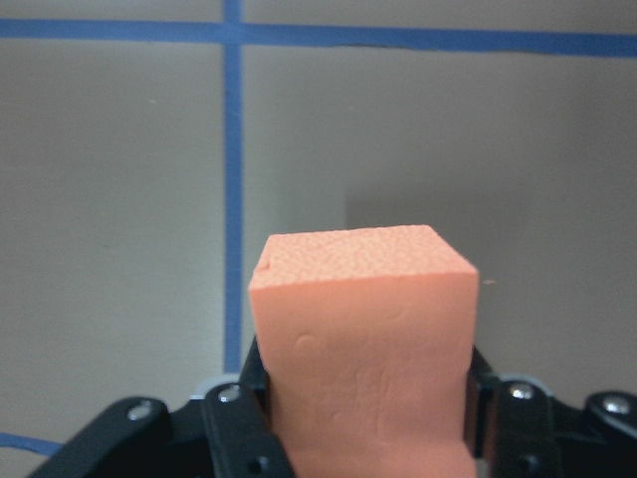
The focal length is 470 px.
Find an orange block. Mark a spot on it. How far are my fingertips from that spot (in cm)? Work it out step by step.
Where the fingertips would meet: at (360, 350), depth ≈ 15.9 cm
Orange block: at (363, 311), depth ≈ 11.6 cm
Ahead = object depth - fingertip depth = 11.6 - 15.9 = -4.3 cm
Right of the fingertips ≈ -0.2 cm
Down from the fingertips ≈ -2.0 cm
Distance = √(ahead² + right² + down²) = √((-4.3)² + (-0.2)² + (-2.0)²) = 4.7 cm
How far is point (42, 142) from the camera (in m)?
0.242
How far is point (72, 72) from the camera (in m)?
0.234
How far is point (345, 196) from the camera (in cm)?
22.5
